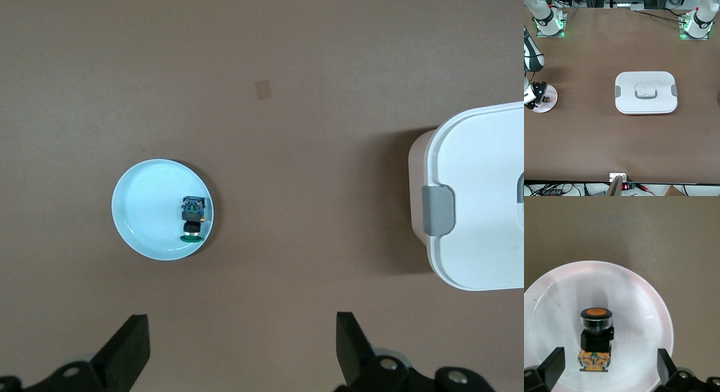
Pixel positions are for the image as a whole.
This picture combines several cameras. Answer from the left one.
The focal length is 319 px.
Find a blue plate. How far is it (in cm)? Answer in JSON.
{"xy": [143, 208], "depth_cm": 57.6}
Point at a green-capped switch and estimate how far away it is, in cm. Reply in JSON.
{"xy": [193, 218], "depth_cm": 54.8}
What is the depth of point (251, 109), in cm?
53.7
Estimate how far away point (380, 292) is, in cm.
57.9
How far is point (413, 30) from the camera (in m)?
0.499
